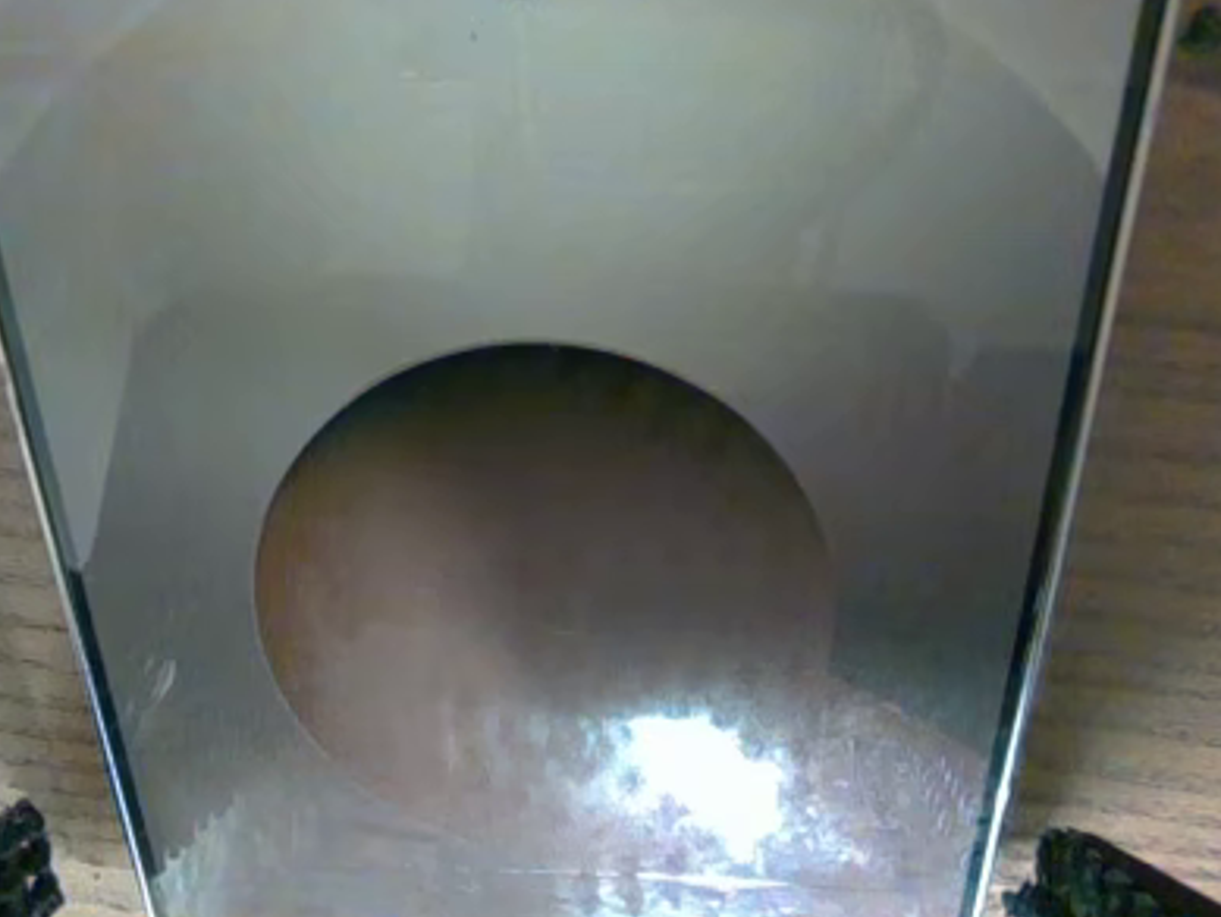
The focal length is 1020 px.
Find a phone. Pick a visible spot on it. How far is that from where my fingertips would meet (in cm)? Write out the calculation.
Where the fingertips would meet: pixel (548, 887), depth ≈ 9.5 cm
Phone: pixel (554, 277), depth ≈ 7.0 cm
Forward = object depth − fingertip depth = 7.0 − 9.5 = -2.5 cm
Right of the fingertips ≈ 0.1 cm
Down from the fingertips ≈ -5.1 cm
Total distance = √(forward² + right² + down²) = √((-2.5)² + 0.1² + (-5.1)²) = 5.7 cm
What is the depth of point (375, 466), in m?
0.077
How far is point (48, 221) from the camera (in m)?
0.069
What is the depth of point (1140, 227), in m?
0.076
